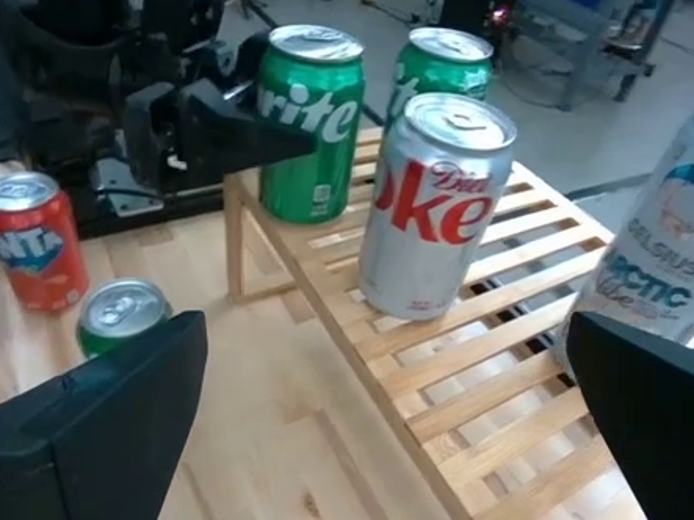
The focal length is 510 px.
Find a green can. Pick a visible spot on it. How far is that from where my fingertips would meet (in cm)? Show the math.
Where the fingertips would meet: pixel (402, 337), depth ≈ 10.9 cm
Green can: pixel (312, 80), depth ≈ 28.2 cm
Forward = object depth − fingertip depth = 28.2 − 10.9 = 17.3 cm
Right of the fingertips ≈ -3.3 cm
Down from the fingertips ≈ -11.2 cm
Distance = √(forward² + right² + down²) = √(17.3² + (-3.3)² + (-11.2)²) = 20.9 cm
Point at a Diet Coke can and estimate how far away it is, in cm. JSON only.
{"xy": [444, 168], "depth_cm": 23.3}
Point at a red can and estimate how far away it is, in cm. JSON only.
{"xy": [27, 213], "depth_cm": 41.0}
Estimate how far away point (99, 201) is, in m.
0.558
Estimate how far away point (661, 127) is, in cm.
311.0
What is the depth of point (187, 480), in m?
0.384
